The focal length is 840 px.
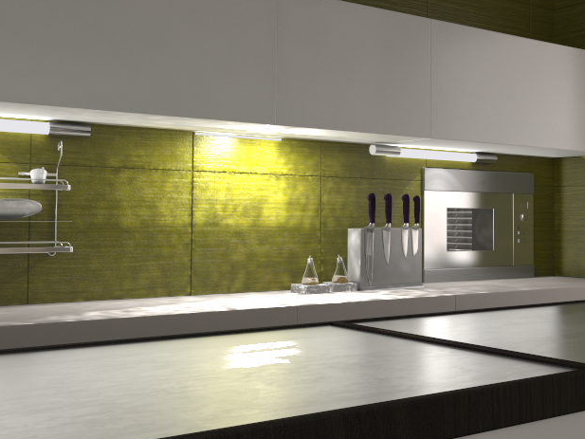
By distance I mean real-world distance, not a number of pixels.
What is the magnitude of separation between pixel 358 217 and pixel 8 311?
1.35 meters

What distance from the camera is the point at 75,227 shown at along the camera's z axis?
262 centimetres

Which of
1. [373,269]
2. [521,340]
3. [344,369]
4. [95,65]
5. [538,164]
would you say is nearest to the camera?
[344,369]

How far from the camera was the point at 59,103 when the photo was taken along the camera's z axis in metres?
2.25

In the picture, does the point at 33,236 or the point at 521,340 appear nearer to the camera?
the point at 521,340

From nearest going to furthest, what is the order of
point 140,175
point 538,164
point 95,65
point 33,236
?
point 95,65
point 33,236
point 140,175
point 538,164

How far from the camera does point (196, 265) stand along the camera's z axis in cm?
284

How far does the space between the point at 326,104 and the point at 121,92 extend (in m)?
0.69

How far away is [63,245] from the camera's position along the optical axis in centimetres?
260

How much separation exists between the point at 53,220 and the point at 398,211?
1347 mm

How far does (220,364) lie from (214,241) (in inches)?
64.9

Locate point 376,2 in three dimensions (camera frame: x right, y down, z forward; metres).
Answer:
(0.33, -0.85, 3.25)

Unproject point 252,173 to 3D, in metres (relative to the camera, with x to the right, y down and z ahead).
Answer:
(-0.14, -0.16, 2.95)

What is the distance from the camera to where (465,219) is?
3.50m

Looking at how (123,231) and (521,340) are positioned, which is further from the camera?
(123,231)

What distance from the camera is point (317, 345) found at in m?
1.42

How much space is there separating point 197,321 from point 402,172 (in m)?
1.30

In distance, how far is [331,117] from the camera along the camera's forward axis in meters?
2.72

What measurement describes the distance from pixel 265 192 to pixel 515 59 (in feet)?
3.68

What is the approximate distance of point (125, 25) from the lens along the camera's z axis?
234 centimetres

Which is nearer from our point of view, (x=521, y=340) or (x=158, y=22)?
(x=521, y=340)

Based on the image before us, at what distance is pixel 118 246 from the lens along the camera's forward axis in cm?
269

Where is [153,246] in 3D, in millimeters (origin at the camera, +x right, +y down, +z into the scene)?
(-445, 84, 2756)
